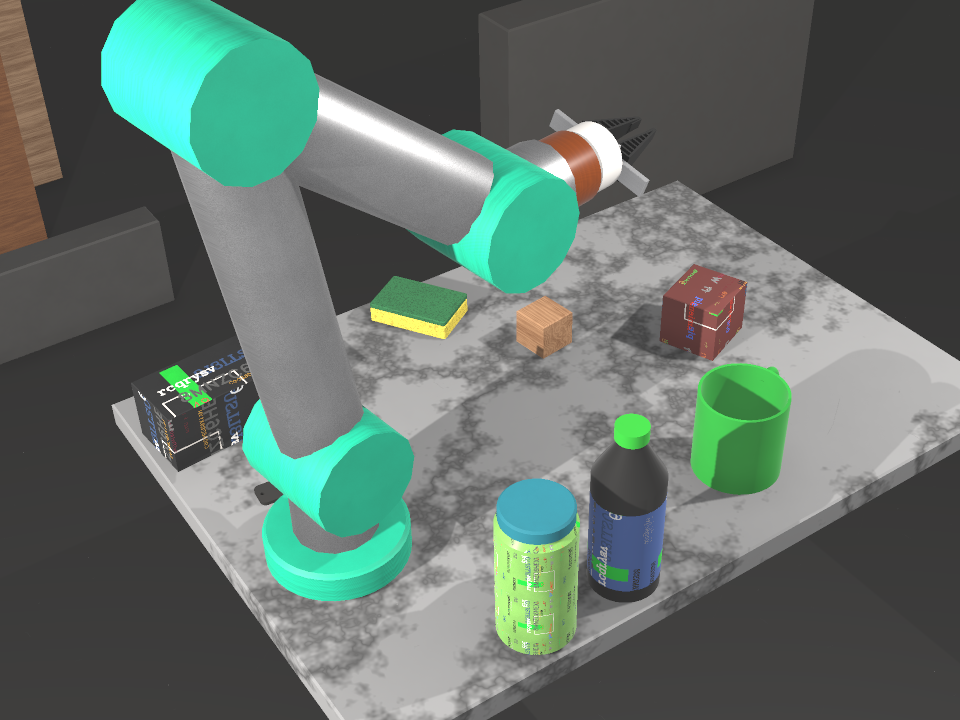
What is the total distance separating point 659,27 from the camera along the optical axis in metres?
3.046

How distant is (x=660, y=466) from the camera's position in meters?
1.160

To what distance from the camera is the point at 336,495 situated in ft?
3.785

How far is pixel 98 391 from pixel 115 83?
79.77 inches

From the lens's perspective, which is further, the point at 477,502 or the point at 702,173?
the point at 702,173

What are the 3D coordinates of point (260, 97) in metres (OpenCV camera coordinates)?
(-0.145, -0.173, 0.908)

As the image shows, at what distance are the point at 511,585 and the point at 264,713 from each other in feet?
3.981

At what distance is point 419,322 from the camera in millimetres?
1531

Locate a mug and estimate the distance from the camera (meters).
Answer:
(736, 442), 1.289 meters

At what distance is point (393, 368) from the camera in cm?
149.4

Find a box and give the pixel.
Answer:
[197,404]

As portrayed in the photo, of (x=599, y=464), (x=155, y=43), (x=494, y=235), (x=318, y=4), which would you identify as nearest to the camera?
(x=155, y=43)

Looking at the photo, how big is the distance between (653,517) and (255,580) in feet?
1.209

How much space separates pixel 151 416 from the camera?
1.366 m

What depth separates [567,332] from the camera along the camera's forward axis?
150.8cm

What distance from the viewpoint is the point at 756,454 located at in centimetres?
129.8

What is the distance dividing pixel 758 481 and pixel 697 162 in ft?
7.002

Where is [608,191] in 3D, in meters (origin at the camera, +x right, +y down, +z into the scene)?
(0.301, -0.395, 3.225)
